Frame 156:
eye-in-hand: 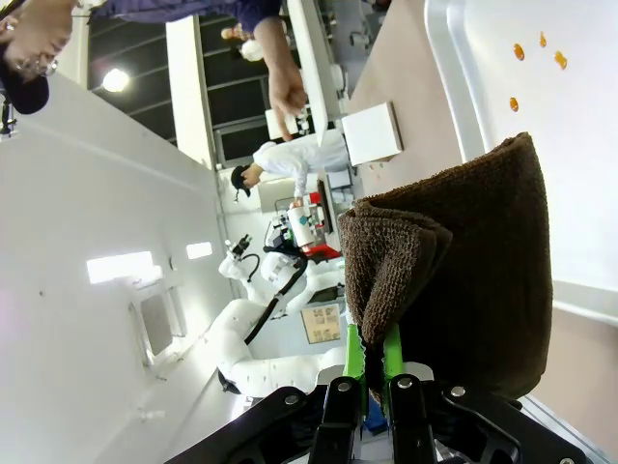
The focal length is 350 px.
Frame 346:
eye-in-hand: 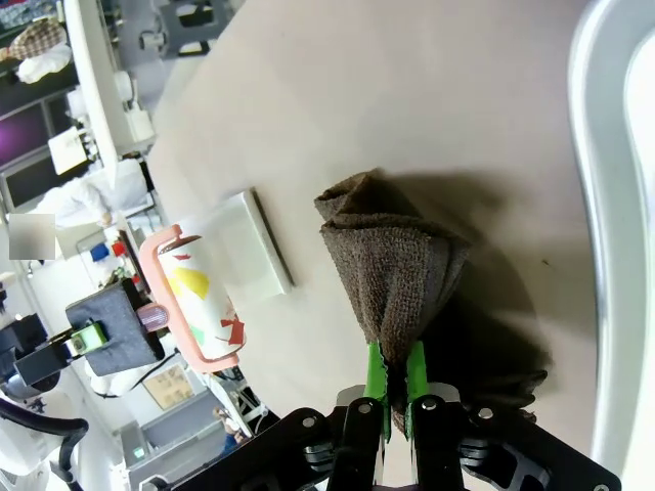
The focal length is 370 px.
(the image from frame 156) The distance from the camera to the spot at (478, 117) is 0.354 m.
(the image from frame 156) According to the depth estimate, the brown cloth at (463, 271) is 0.127 m from the camera.
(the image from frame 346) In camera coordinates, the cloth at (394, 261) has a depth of 0.129 m.
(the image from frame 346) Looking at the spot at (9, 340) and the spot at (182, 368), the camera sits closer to the spot at (9, 340).
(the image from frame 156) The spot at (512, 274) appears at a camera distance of 0.125 m.
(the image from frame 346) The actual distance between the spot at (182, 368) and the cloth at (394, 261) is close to 2.909 m.
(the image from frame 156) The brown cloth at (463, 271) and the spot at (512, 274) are 0.023 m apart.
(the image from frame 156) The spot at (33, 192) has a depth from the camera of 1.628 m.
